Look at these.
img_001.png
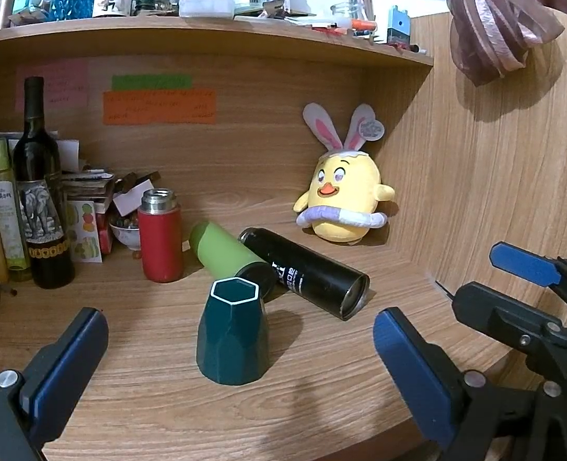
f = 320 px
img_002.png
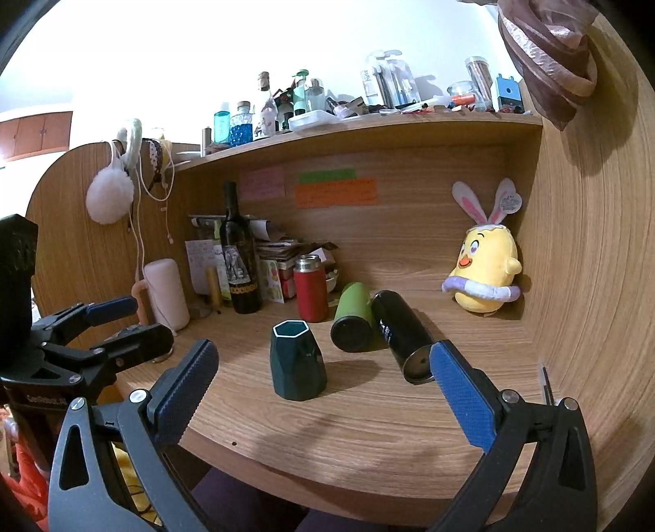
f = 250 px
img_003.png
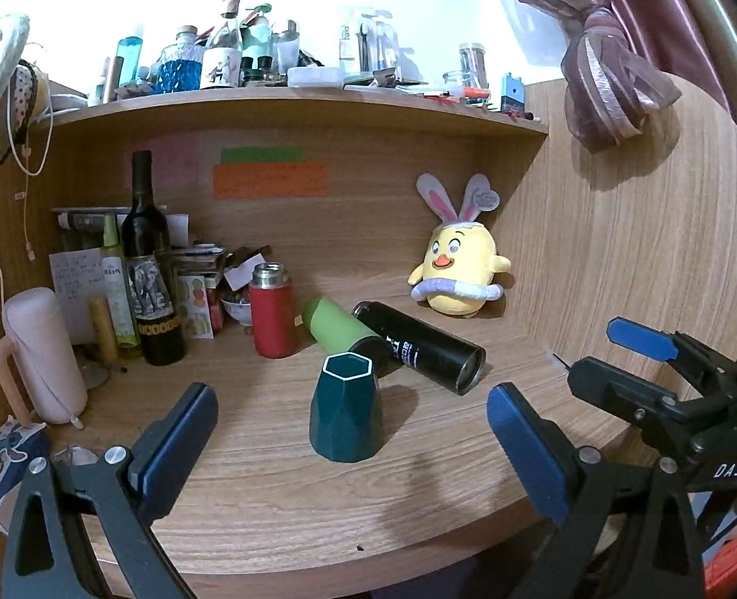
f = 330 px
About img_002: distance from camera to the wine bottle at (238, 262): 514 millimetres
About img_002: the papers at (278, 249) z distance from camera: 557 millimetres
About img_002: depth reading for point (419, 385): 288 millimetres
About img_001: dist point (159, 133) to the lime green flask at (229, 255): 284 millimetres
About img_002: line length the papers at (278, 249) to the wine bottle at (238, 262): 94 millimetres
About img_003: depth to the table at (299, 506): 223 millimetres
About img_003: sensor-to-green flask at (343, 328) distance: 409 millimetres
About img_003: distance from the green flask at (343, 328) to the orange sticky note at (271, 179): 306 millimetres
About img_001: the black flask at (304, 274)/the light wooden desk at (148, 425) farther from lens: the black flask
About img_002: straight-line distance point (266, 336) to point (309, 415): 215 millimetres
